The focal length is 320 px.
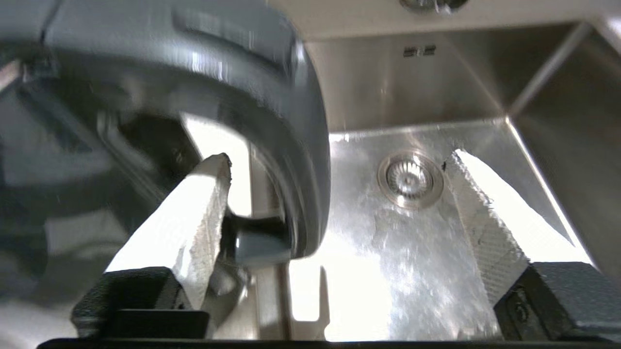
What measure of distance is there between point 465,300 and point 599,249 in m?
0.217

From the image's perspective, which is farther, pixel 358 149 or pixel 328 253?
pixel 358 149

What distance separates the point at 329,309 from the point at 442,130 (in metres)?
0.390

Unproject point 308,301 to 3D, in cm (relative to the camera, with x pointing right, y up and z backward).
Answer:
(-0.4, -17.6, -45.3)

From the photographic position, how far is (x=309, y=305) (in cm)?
45.0

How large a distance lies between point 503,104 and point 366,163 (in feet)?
0.930

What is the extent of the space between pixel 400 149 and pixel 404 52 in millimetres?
179

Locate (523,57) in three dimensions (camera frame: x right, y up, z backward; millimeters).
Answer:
(335, 191, -497)

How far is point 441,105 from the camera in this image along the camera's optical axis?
1.855 feet

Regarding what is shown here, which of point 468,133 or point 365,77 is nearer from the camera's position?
point 365,77

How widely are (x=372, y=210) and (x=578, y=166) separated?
1.068 feet

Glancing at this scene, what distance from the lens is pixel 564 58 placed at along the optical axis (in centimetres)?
49.5

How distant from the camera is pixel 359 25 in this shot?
426mm

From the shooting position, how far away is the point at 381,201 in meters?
0.531

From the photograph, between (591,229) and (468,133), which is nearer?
(591,229)

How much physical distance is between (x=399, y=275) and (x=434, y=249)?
0.072m

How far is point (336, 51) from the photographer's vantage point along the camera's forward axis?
43.4 cm

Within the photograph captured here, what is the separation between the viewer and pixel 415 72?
1.621 ft

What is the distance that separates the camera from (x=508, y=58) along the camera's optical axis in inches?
19.48

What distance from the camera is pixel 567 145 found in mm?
505

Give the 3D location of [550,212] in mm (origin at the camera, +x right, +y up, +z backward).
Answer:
(402, -57, -528)
